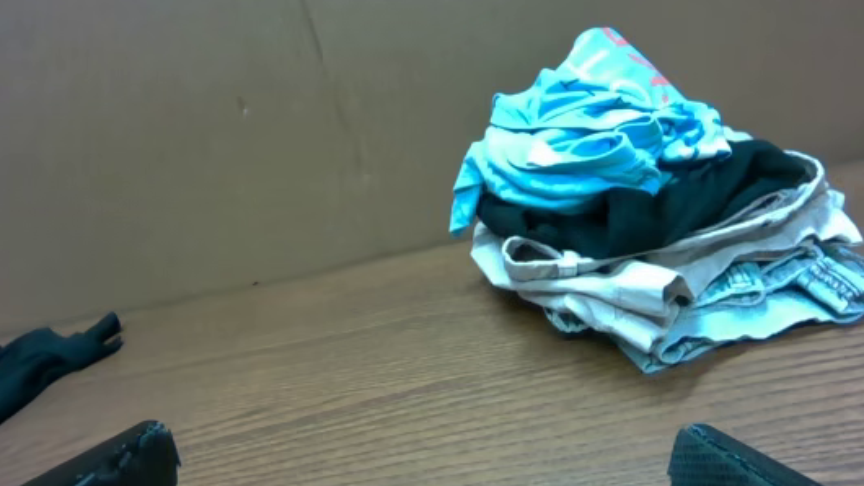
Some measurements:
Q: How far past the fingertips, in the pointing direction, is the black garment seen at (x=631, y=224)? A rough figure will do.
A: 25 centimetres.
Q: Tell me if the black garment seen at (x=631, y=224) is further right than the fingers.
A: Yep.
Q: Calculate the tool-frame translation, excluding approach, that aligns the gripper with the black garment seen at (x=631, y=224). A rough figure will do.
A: 13 centimetres to the right and 5 centimetres down.
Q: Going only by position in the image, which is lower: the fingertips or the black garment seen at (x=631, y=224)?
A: The fingertips.
